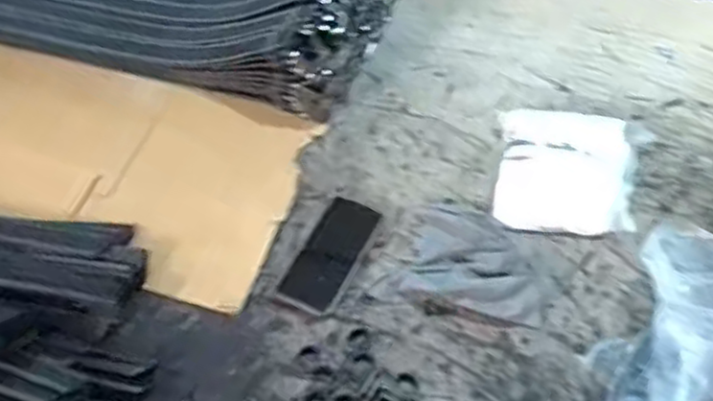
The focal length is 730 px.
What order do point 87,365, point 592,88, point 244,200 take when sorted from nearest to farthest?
point 87,365 < point 244,200 < point 592,88

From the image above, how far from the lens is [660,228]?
82.8 centimetres

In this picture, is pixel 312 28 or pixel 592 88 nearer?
pixel 312 28

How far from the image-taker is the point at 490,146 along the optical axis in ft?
3.285

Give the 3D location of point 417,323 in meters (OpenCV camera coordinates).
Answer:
(0.071, 0.144, 0.854)

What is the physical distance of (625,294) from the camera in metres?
0.890

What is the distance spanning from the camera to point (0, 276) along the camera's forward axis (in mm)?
872

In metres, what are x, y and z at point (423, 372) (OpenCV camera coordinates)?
(0.075, 0.193, 0.821)

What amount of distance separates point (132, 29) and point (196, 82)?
8.99 inches

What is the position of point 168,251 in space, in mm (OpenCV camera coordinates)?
(-236, 64, 920)

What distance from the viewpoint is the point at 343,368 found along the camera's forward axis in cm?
82.2

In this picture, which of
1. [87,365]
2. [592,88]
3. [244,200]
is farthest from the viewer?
[592,88]

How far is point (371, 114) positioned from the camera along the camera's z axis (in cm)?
104.7

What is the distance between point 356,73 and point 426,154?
0.177 m

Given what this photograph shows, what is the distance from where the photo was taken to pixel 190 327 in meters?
0.860

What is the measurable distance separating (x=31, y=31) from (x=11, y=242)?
0.475 metres

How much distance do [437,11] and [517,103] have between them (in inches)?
8.55

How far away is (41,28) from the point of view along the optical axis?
4.023ft

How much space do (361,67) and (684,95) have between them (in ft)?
1.545

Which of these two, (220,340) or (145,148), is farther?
(145,148)

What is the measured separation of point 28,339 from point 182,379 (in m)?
0.181

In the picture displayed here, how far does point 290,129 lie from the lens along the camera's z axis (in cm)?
103.3

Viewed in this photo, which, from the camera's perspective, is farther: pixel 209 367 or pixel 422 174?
pixel 422 174
